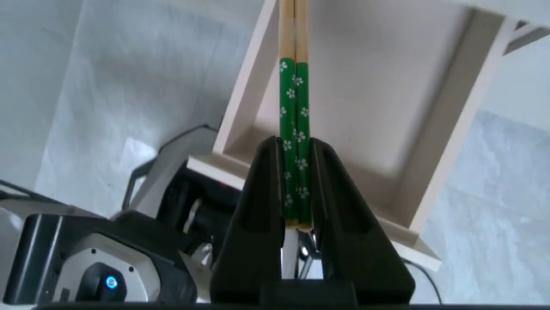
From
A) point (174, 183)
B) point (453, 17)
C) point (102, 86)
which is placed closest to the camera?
point (453, 17)

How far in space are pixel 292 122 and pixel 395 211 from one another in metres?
0.471

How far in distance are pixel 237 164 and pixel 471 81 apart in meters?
0.395

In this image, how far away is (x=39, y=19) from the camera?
0.954 m

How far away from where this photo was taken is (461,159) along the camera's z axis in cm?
89.9

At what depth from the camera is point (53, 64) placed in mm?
1054

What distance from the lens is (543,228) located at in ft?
2.900

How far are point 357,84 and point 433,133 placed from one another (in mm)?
170

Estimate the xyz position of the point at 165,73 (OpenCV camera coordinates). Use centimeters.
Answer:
(-40.4, -30.5, 105.2)

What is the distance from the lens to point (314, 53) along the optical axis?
0.577 meters

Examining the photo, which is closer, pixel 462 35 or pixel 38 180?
pixel 462 35

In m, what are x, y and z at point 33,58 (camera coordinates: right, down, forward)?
(-0.850, -0.343, 0.988)

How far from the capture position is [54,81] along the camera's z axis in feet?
3.570

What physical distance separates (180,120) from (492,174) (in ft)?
3.557

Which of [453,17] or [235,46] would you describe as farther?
[235,46]

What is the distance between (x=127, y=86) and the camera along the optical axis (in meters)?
1.097

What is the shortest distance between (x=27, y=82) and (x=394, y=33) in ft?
3.995

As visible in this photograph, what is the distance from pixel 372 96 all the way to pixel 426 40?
0.141m

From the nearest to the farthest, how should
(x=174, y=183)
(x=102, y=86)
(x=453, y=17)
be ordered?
(x=453, y=17) < (x=174, y=183) < (x=102, y=86)

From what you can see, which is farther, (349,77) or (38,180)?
(38,180)

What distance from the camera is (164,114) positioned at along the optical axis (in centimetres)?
107.6

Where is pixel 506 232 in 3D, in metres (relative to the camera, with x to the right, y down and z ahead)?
(0.762, 0.251, 0.906)

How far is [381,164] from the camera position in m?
0.577
